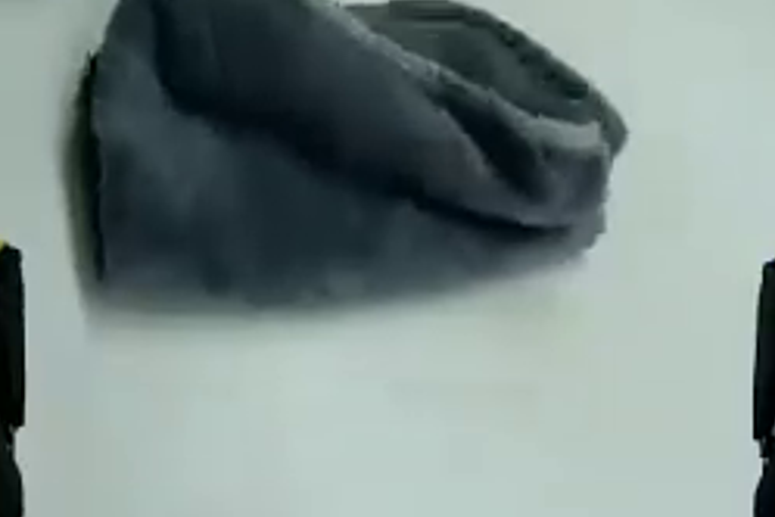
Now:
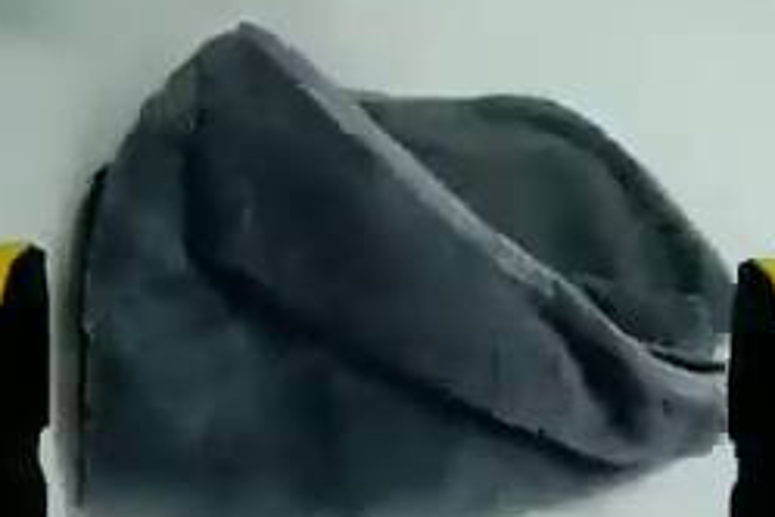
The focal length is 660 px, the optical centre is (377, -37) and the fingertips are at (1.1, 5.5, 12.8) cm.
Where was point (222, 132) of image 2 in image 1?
out of view
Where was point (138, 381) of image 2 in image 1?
[138, 170]
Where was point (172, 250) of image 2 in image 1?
[155, 83]
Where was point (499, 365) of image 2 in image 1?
[415, 148]
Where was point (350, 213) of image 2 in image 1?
[288, 40]
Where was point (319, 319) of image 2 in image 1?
[272, 118]
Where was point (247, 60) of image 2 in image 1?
out of view
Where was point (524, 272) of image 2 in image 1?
[422, 71]
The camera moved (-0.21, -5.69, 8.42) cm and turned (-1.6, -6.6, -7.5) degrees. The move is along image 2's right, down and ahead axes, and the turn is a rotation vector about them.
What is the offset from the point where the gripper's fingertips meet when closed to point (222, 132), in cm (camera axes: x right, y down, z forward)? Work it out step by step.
Match in image 1: out of view, so can't triangulate
Depth ≈ 19.7 cm
Right of the camera ≈ -4.8 cm
Down from the camera ≈ 5.3 cm
From the fingertips = (right, down, depth) − fingertips = (-4.8, 5.3, 19.7) − (1.1, 5.5, 12.8) = (-5.9, -0.2, 6.9) cm
Between the fingers? no
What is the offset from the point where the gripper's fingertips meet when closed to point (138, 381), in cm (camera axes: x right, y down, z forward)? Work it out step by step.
Match in image 1: (138, 170)
Lens distortion: too large to triangulate
Depth ≈ 14.7 cm
Right of the camera ≈ -6.6 cm
Down from the camera ≈ 11.6 cm
From the fingertips = (right, down, depth) − fingertips = (-6.6, 11.6, 14.7) − (1.1, 5.5, 12.8) = (-7.7, 6.1, 1.9) cm
Between the fingers? no
